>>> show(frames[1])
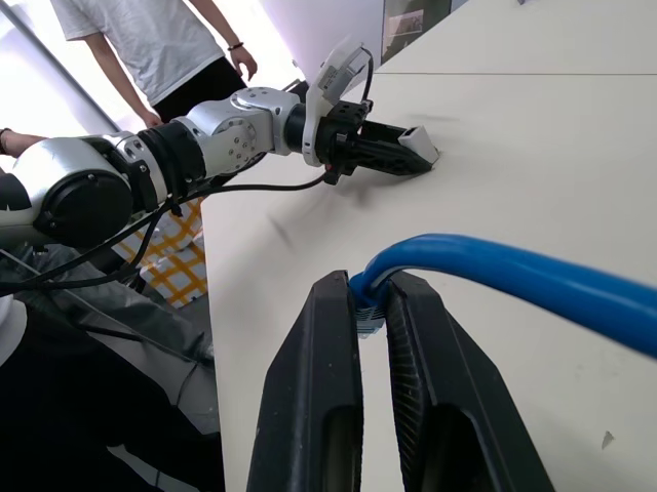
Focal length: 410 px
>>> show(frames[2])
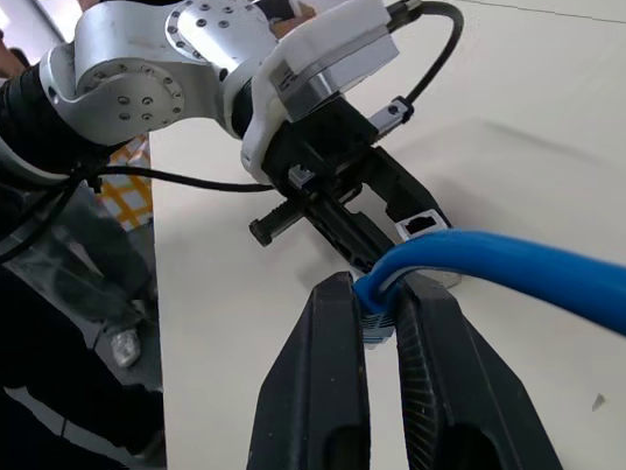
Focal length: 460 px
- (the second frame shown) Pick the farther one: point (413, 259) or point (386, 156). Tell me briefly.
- It's point (386, 156).
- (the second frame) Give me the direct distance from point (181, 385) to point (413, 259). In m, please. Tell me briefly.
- Close to 0.220 m.
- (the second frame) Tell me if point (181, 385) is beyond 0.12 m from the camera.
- yes
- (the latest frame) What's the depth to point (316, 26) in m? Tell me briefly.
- It's 0.162 m away.
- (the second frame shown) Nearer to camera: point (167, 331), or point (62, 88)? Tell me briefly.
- Point (62, 88) is in front.
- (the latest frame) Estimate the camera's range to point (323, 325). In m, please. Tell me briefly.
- I'd say 0.074 m.
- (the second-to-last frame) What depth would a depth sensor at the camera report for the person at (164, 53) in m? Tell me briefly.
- The depth is 1.088 m.
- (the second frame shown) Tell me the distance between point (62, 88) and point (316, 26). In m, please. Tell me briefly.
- 0.161 m
